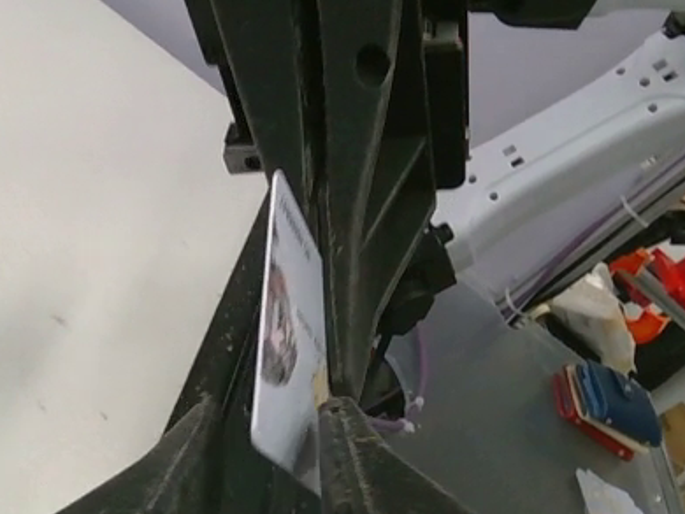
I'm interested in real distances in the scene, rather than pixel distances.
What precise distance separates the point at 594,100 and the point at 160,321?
1.042 ft

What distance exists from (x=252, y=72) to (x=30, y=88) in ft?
1.408

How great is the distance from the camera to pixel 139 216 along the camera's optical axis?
51.5 centimetres

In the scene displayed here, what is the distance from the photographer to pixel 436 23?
7.68 inches

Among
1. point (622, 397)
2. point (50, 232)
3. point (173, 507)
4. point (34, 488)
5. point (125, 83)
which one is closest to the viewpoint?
point (173, 507)

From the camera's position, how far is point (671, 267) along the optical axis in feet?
4.592

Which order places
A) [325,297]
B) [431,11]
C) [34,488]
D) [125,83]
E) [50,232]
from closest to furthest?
1. [325,297]
2. [431,11]
3. [34,488]
4. [50,232]
5. [125,83]

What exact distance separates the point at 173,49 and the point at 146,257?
0.326m

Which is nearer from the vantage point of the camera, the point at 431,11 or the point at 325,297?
the point at 325,297

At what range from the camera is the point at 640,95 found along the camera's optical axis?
1.478 feet

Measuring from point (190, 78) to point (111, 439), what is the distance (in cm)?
43.7

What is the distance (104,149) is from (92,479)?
0.929ft

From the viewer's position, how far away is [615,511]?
2.254 feet

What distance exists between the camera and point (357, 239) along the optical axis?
0.551 ft

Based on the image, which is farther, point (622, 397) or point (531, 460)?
point (622, 397)

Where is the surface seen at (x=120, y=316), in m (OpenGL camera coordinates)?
(-0.144, -0.039, -0.436)

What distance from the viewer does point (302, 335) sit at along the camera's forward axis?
0.145 m

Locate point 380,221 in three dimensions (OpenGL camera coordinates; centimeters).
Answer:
(1.0, 1.0, -19.6)

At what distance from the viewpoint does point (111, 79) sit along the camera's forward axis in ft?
2.006

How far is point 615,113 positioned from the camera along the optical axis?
1.479 feet

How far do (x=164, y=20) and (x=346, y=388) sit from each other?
0.643m

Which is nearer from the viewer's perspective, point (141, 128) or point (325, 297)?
point (325, 297)

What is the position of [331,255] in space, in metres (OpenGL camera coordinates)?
(-0.003, 0.000, -0.167)
